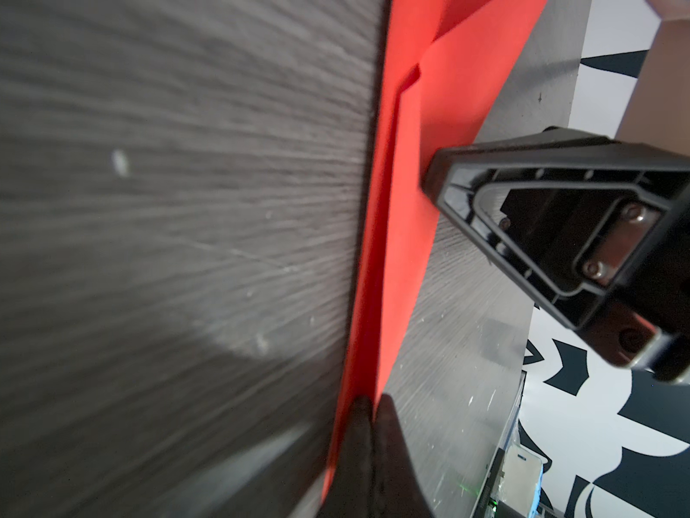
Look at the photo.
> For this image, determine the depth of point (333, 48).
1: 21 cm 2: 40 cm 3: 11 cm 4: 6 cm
4: 6 cm
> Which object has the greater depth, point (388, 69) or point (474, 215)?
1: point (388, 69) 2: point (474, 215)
2: point (474, 215)
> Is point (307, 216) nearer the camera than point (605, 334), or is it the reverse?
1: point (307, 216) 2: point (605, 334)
1: point (307, 216)
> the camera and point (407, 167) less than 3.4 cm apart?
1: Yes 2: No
2: No
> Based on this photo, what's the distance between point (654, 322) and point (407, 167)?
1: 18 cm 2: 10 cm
2: 10 cm
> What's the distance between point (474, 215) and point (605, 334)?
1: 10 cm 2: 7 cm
2: 7 cm
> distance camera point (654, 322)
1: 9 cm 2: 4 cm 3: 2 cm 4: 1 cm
1: 9 cm
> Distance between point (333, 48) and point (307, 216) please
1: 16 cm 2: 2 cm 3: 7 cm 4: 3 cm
4: 3 cm
